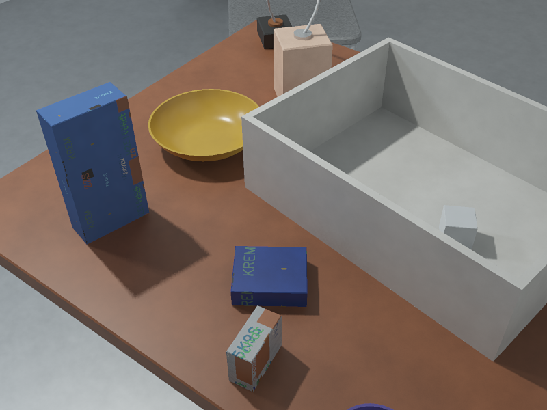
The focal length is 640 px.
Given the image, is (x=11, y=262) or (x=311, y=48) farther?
(x=311, y=48)

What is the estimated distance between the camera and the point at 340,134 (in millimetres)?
984

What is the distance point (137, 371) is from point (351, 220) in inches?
44.38

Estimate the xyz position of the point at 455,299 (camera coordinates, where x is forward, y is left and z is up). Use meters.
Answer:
(0.682, -0.195, -0.102)

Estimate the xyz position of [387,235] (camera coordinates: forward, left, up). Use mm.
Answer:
(714, -128, -34)

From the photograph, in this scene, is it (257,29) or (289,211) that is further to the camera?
(257,29)

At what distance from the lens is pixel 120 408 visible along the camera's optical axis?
5.291 ft

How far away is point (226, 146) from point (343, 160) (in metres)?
0.177

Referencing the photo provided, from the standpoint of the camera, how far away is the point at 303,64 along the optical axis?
982mm

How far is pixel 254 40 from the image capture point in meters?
1.210

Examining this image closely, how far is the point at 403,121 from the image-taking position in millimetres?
1008

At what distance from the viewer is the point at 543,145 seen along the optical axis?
2.786 ft

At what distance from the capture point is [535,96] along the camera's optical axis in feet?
8.691

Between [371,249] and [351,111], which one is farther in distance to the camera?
[351,111]

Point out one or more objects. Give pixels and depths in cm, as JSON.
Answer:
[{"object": "box", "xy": [254, 348], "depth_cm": 63.5}, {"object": "bowl", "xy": [201, 124], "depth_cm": 100.4}]

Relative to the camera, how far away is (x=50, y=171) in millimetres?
926

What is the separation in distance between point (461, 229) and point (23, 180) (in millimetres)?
608

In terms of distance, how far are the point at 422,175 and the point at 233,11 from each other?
58.97 inches
